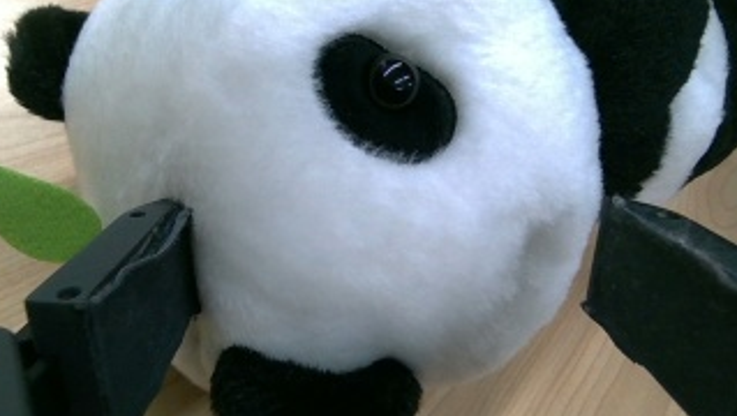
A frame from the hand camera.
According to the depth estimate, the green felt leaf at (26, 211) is 12.0 centimeters from the camera.
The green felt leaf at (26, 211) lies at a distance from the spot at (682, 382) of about 14.1 centimeters.
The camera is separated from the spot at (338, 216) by 9.1 centimeters.
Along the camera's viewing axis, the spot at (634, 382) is 18.6 centimeters out.
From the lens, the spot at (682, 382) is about 7.6 centimeters away.
